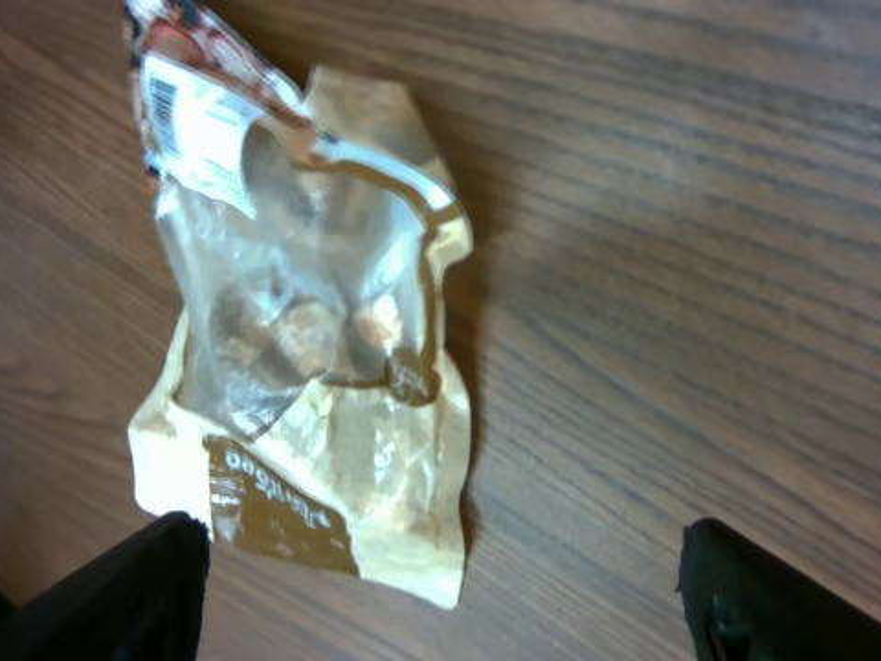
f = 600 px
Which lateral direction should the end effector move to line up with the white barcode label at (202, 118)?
Left.
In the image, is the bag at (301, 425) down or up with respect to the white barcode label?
Down.
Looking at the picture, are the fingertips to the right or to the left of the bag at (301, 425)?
Right.
